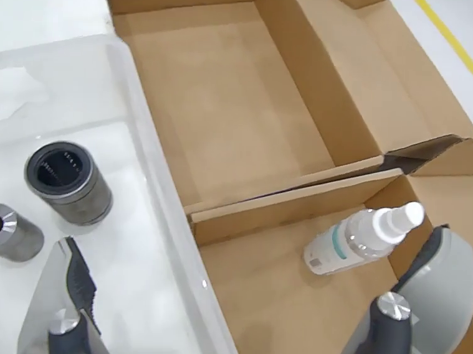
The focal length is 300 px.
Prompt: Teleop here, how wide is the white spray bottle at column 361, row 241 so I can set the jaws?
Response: It's about 4 cm across.

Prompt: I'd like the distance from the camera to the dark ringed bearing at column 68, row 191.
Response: The camera is 23 cm from the dark ringed bearing at column 68, row 191.

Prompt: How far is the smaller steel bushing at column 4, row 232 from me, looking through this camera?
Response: It's 23 cm away.

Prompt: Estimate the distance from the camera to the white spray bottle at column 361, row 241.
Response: Approximately 22 cm.

